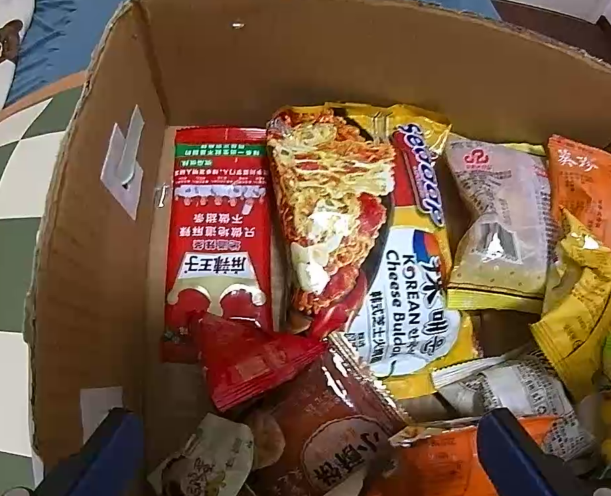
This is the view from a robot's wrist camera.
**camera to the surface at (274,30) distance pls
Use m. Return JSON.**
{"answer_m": 0.171}

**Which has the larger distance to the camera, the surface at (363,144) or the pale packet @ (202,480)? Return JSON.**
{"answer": "surface at (363,144)"}

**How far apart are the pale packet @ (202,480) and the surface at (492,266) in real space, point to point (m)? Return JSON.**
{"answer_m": 0.168}

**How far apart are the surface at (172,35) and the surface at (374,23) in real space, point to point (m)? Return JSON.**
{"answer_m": 0.092}

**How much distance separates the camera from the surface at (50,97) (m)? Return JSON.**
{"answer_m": 0.282}

